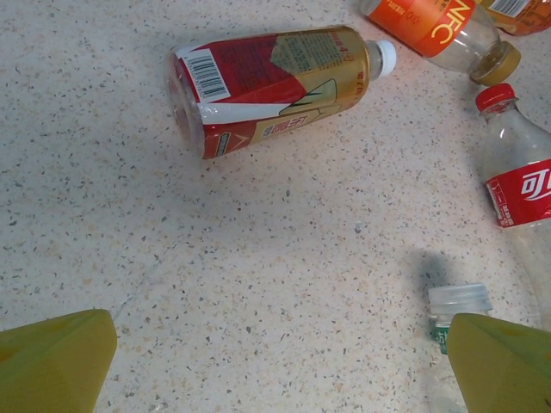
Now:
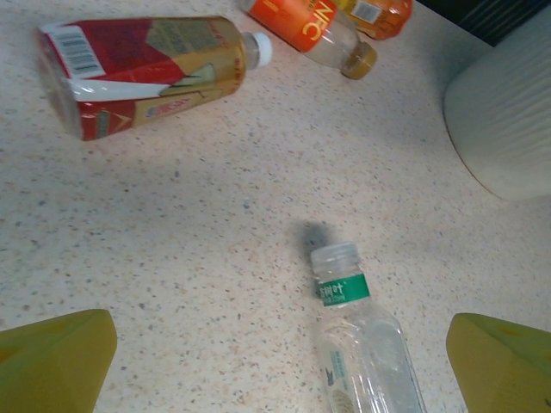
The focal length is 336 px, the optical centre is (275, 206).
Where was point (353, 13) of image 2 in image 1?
[492, 7]
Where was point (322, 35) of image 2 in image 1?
[454, 38]
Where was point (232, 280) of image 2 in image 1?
[338, 311]
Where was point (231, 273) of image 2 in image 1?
[338, 302]
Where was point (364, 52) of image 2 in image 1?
[504, 53]
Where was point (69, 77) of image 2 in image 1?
[199, 101]
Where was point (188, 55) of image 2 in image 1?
[311, 72]
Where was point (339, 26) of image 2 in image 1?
[475, 25]
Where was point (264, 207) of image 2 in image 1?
[377, 232]
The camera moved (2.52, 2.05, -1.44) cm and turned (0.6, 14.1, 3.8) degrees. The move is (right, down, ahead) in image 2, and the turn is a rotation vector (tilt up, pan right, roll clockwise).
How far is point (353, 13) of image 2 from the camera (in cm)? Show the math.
Match in image 1: (492, 7)
Lens distortion: small
With the camera's turn undone = (492, 7) rotated by (-0.6, -14.1, -3.8) degrees = (377, 23)
Shift in x = 377 - 353 = 24 px
Pixels from centre = 377 - 275 = 102 px
Depth = (focal length * move right - pixels from centre * move ahead) / shift = (336 * 2.52 - 102 * (-1.44)) / 24 = (846.72 - (-146.88)) / 24 = 993.6 / 24 = 41.4 cm
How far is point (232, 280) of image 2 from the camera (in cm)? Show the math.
Match in image 1: (338, 311)
Lens distortion: small
With the camera's turn undone = (338, 311) rotated by (-0.6, -14.1, -3.8) degrees = (262, 311)
Shift in y = 311 - 280 = 31 px
Pixels from centre = 311 - 206 = 105 px
Depth = (focal length * move down - pixels from centre * move ahead) / shift = (336 * 2.05 - 105 * (-1.44)) / 31 = (688.8 - (-151.2)) / 31 = 840 / 31 = 27.1 cm
